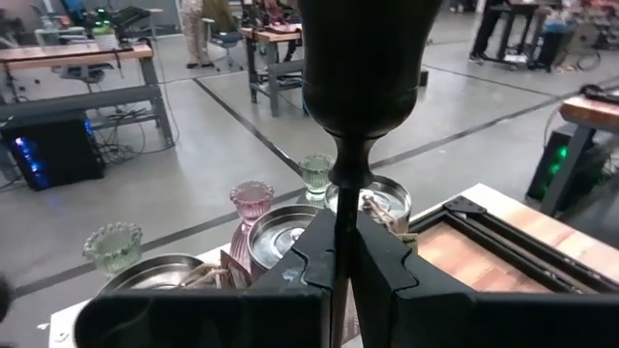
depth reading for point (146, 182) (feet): 8.2
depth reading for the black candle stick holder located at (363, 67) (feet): 0.2
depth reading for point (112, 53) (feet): 7.7
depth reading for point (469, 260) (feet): 1.8
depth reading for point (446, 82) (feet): 15.7
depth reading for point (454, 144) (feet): 10.0
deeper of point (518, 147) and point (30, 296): point (518, 147)
